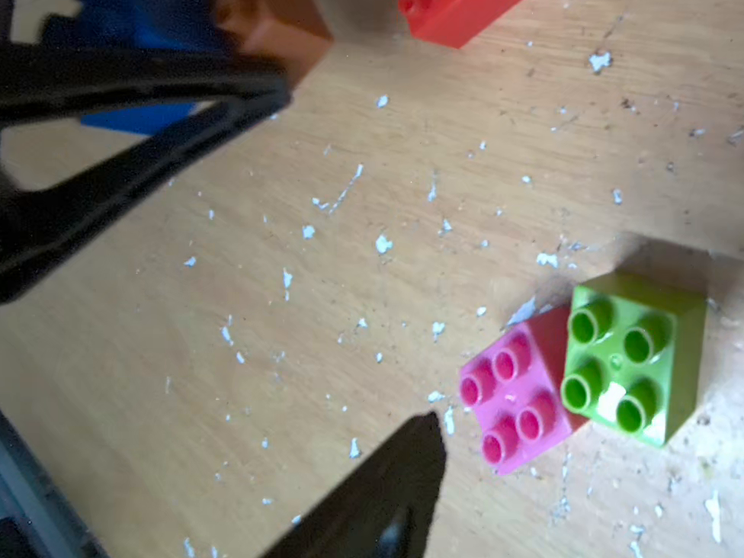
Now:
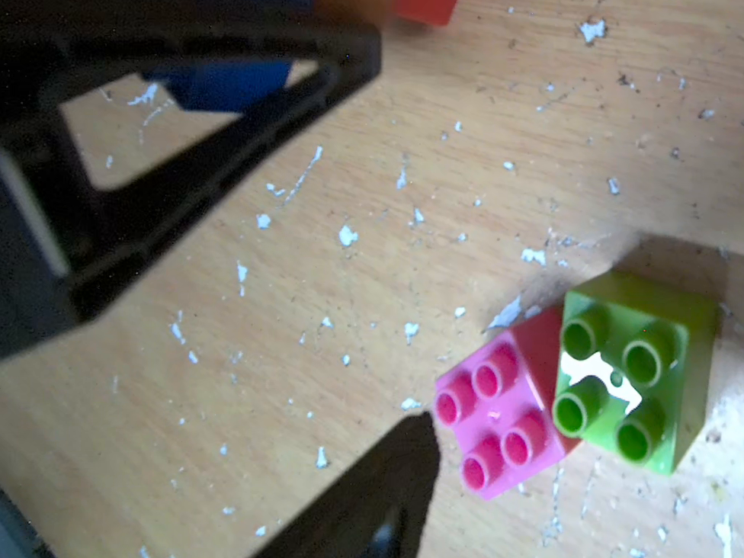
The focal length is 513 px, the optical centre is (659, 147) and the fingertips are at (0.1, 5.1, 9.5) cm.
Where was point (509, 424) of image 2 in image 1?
[523, 404]
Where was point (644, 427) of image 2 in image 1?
[639, 402]
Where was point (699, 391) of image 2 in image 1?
[690, 377]
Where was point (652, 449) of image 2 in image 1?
[645, 422]
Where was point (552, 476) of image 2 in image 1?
[561, 460]
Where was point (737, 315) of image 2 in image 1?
[723, 309]
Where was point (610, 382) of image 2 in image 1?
[610, 363]
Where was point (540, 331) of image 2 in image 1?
[551, 323]
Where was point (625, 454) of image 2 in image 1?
[623, 428]
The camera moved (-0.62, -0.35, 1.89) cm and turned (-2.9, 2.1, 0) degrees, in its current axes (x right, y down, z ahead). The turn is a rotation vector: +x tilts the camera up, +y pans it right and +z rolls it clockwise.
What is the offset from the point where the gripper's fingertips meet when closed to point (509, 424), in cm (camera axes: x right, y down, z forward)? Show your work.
In image 1: (523, 404)
Lens distortion: small
With the camera's turn undone = (523, 404) rotated by (2.9, -2.1, 0) degrees = (506, 375)
Shift in y = 375 - 424 = -49 px
Pixels from centre = 375 - 147 = 228 px
Depth = (focal length · move down - pixels from centre · move ahead) / shift = (513 · (-0.35) - 228 · 1.89) / (-49) = (-179.55 - 430.92) / (-49) = -610.47 / (-49) = 12.5 cm
Right of the camera ≈ -3.7 cm
Down from the camera ≈ 6.3 cm
From the fingertips = (right, down, depth) - fingertips = (-3.7, 6.3, 12.5) - (0.1, 5.1, 9.5) = (-3.8, 1.2, 3.0) cm
Between the fingers? no
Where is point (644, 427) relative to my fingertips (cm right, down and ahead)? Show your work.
In image 1: (639, 402)
Lens distortion: small
With the camera's turn undone = (639, 402) rotated by (2.9, -2.1, 0) degrees = (621, 371)
Shift in y = 371 - 427 = -56 px
Pixels from centre = 371 - 147 = 224 px
Depth = (focal length · move down - pixels from centre · move ahead) / shift = (513 · (-0.35) - 224 · 1.89) / (-56) = (-179.55 - 423.36) / (-56) = -602.91 / (-56) = 10.8 cm
Right of the camera ≈ -0.3 cm
Down from the camera ≈ 5.5 cm
From the fingertips = (right, down, depth) - fingertips = (-0.3, 5.5, 10.8) - (0.1, 5.1, 9.5) = (-0.4, 0.4, 1.3) cm
Between the fingers? maybe
